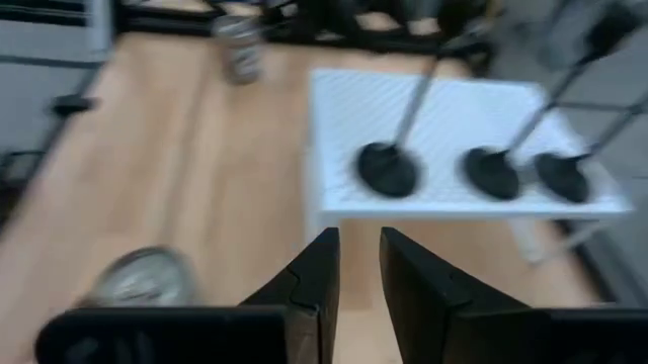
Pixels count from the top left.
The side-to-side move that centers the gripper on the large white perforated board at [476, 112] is eighteen centimetres to the right.
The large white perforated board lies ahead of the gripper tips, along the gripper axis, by thirty-two centimetres.
